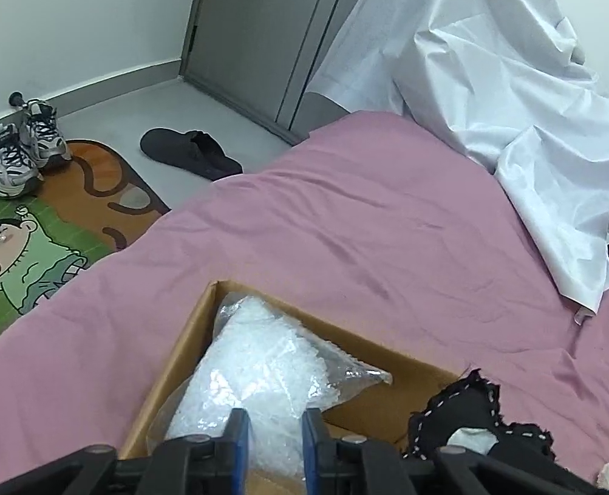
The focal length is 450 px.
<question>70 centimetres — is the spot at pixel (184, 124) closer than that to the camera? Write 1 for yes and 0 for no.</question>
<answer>0</answer>
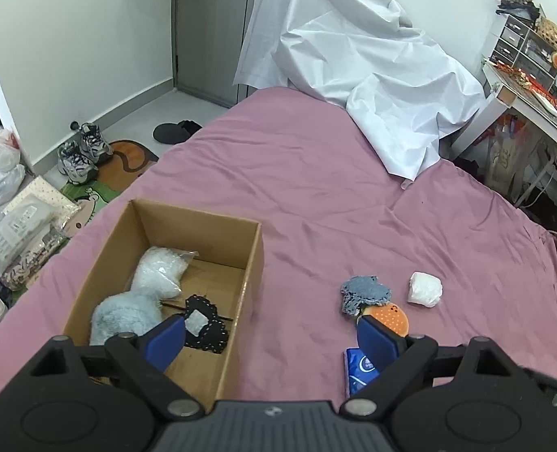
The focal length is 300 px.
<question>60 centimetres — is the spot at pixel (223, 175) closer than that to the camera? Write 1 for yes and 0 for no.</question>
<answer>1</answer>
